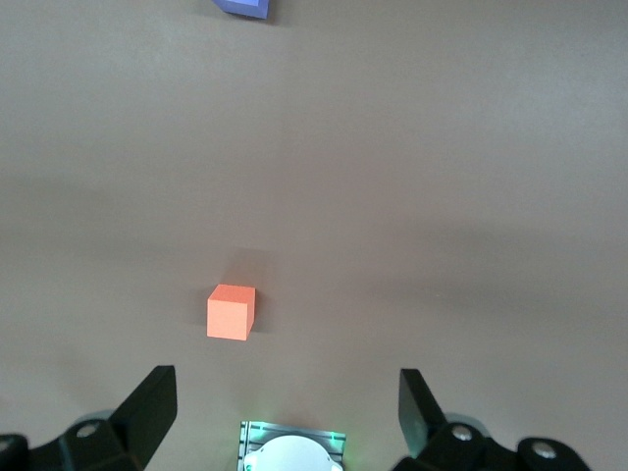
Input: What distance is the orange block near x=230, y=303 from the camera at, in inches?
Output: 22.2 in
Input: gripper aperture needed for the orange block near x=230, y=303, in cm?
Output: 6.9 cm
